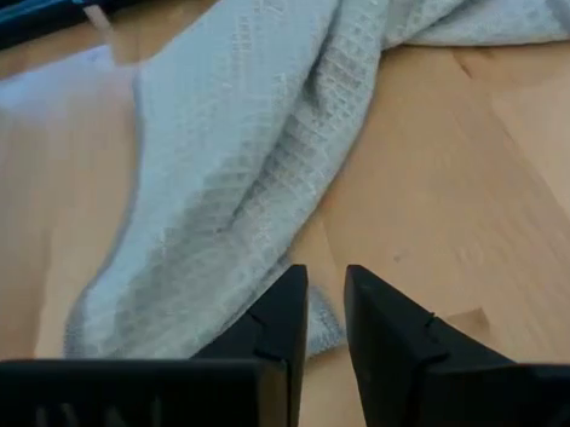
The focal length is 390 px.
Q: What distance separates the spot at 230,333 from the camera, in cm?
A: Its depth is about 6.7 cm.
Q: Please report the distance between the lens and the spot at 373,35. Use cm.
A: Approximately 20.5 cm.
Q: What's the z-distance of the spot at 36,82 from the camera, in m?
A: Maybe 0.299 m.
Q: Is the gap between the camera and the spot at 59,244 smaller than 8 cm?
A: No
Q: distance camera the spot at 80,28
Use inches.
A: Around 12.9 in.
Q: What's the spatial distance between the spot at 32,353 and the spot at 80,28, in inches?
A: Looks like 10.6 in.
